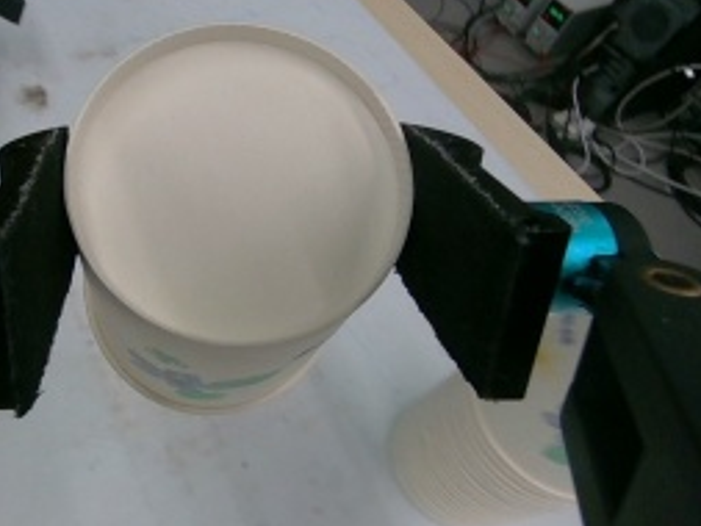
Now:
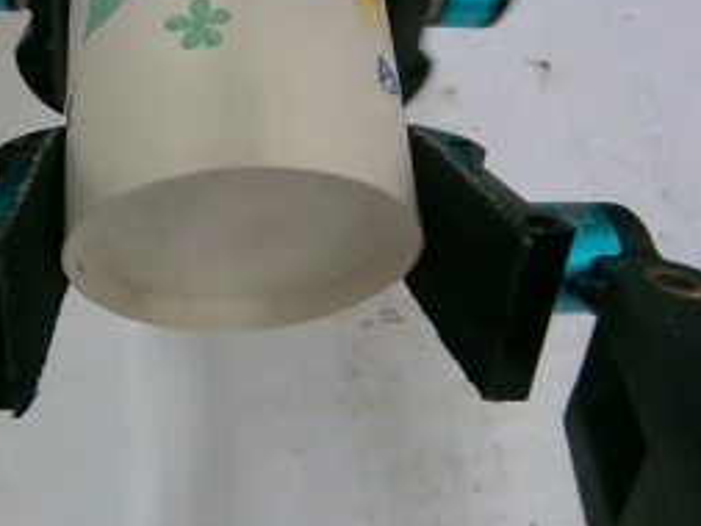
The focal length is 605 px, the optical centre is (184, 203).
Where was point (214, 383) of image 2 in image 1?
[28, 444]
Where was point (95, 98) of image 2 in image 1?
moved
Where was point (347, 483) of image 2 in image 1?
[126, 478]
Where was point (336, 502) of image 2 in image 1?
[122, 493]
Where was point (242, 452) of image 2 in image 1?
[55, 482]
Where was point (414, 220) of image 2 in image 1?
on the gripper
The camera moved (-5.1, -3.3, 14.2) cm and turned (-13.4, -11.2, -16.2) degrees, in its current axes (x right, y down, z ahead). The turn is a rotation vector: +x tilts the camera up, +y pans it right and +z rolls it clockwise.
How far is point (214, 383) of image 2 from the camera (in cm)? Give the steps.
Same point in image 1: (28, 444)
Lens distortion: small
Corrected for the turn = (28, 444) rotated by (13.4, 11.2, 16.2) degrees = (117, 256)
Parallax in y = 256 - 383 = -127 px
Pixels from centre = 256 - 203 = 53 px
Depth = (focal length × move down - pixels from centre × move ahead) / parallax = (605 × (-3.3) - 53 × 14.2) / (-127) = (-1996.5 - 752.6) / (-127) = -2749.1 / (-127) = 21.6 cm
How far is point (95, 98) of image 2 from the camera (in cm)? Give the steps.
Same point in image 1: it moved, so can't triangulate
Depth ≈ 8.5 cm
